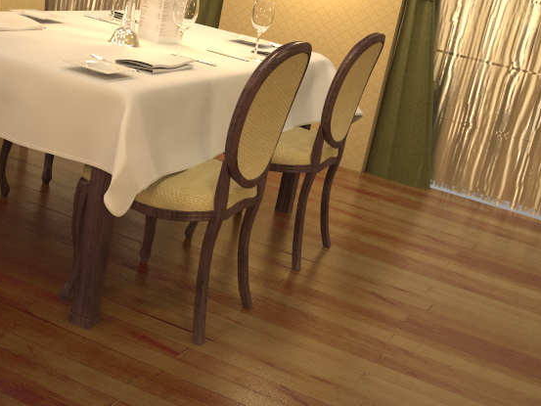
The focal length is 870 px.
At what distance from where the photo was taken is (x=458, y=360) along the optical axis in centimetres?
296

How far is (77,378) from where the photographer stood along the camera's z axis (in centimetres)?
235

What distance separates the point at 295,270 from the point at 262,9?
1.02 m

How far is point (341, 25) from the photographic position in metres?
5.01

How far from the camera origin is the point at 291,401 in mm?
2473

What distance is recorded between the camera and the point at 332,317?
3081 mm

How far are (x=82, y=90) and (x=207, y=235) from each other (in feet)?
1.88

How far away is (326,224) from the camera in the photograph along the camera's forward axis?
12.2 feet

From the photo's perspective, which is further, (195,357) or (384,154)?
(384,154)

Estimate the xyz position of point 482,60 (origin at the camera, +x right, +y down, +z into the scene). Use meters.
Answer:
(1.20, -0.81, 4.93)

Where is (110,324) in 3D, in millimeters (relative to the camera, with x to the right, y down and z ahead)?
(-499, 377, 2686)

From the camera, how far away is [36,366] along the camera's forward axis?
7.76 feet

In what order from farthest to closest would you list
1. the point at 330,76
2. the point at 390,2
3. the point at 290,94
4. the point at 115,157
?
the point at 390,2 → the point at 330,76 → the point at 290,94 → the point at 115,157

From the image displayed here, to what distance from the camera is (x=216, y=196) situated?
102 inches

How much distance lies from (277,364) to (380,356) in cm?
39

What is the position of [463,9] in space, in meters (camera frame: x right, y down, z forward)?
(1.08, -1.09, 4.91)

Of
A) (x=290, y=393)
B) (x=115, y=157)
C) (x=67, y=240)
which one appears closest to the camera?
(x=115, y=157)

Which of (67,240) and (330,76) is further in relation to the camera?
(330,76)

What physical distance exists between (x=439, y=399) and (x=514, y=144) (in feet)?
8.55

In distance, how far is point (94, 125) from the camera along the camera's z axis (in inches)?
96.4

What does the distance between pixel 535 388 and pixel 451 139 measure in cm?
242

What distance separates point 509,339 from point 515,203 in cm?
193
